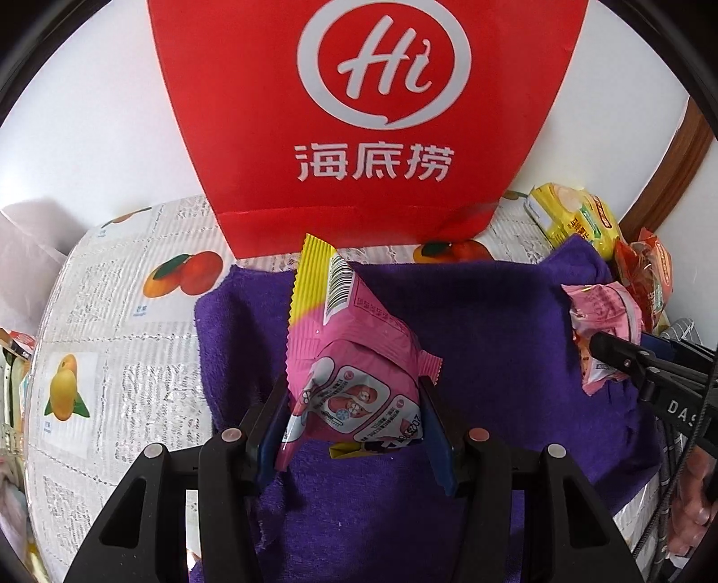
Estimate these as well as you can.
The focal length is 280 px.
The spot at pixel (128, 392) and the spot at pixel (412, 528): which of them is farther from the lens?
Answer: the spot at pixel (128, 392)
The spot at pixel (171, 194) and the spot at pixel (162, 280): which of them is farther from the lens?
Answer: the spot at pixel (171, 194)
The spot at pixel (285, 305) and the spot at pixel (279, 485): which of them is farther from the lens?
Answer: the spot at pixel (285, 305)
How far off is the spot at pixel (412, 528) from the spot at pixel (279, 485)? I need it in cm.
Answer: around 8.1cm
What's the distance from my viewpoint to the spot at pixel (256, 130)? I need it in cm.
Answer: around 11.7cm
